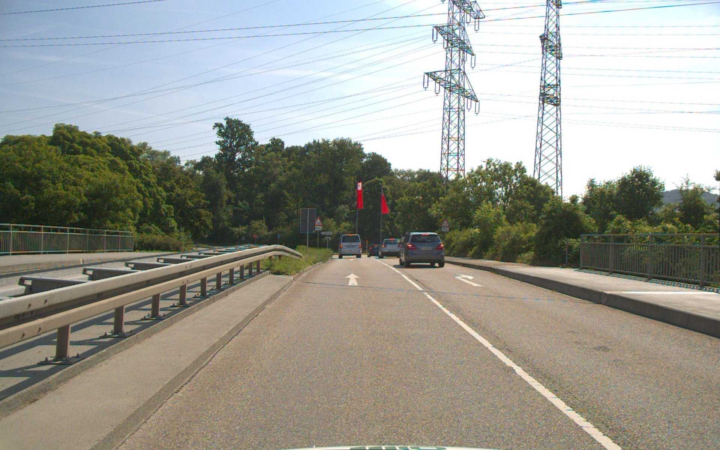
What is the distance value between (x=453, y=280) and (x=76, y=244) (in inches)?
811

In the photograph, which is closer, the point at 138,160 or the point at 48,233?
the point at 48,233

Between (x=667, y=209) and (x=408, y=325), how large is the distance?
18.0 metres

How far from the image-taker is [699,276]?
1474 centimetres

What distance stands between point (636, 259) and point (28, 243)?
23664 millimetres

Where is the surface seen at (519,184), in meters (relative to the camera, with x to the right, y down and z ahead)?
(14.33, -3.30, 56.62)

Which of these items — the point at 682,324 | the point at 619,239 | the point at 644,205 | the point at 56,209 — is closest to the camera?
the point at 682,324

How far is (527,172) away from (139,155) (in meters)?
36.7

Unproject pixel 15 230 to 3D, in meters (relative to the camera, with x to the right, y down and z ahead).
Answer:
(-16.30, 0.39, 28.15)

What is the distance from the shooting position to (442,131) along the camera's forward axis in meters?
74.4

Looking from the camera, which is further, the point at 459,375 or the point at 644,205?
the point at 644,205

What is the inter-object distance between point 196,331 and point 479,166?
2040 inches

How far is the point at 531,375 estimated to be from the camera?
21.6ft

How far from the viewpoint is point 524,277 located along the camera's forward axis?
18.6 m

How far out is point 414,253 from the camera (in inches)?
1030

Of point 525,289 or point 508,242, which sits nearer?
point 525,289

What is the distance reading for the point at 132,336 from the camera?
690 cm

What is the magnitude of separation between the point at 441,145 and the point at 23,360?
70.6 m

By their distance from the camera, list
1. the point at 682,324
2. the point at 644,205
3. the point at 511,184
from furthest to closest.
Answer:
the point at 511,184 → the point at 644,205 → the point at 682,324

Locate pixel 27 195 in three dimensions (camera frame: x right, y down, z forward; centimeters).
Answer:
(-1659, -120, 2970)

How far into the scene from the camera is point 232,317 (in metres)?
9.39

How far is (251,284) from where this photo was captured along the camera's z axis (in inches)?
583

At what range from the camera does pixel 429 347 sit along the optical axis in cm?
790
